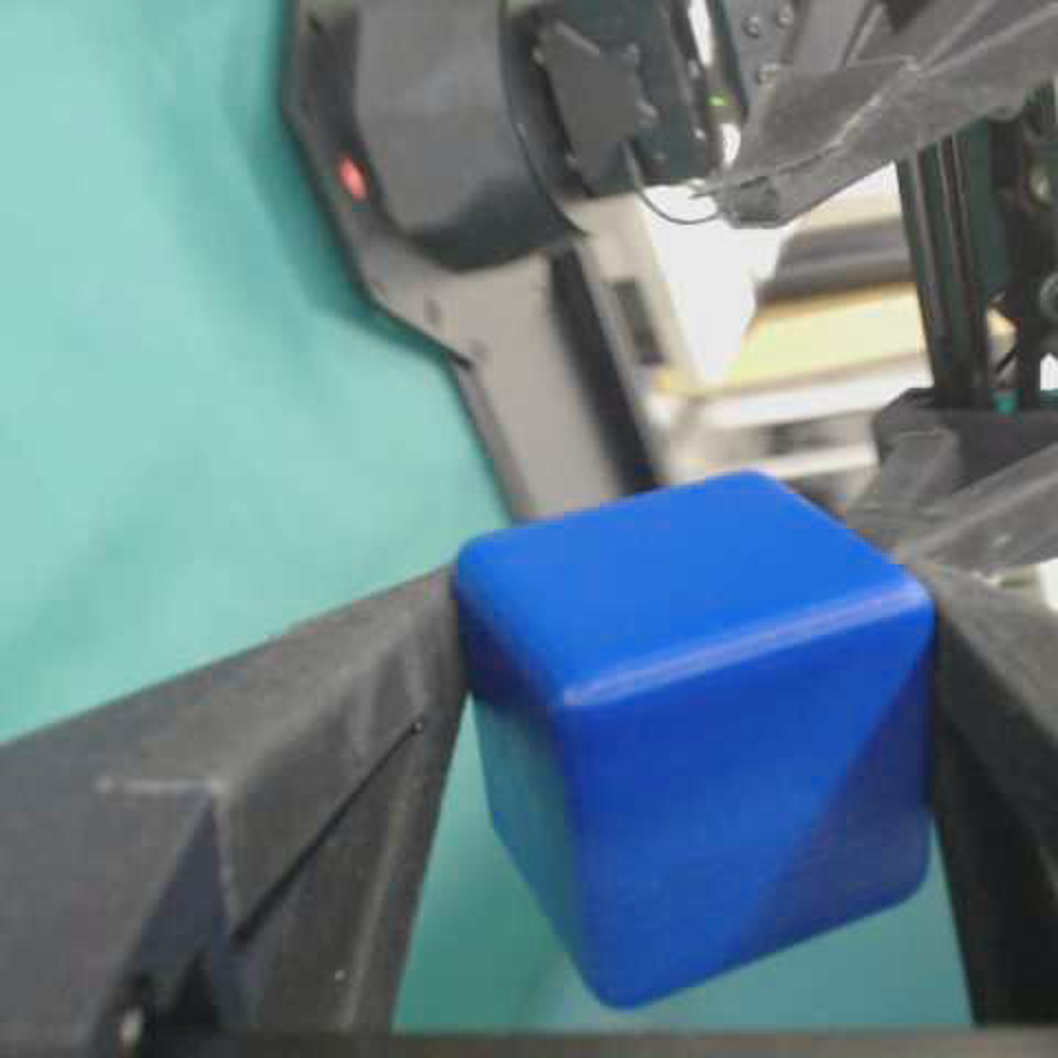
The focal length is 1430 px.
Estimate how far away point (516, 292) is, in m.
0.684
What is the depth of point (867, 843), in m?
0.144
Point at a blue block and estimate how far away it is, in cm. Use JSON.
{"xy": [702, 662], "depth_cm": 12.9}
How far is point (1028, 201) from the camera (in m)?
0.293
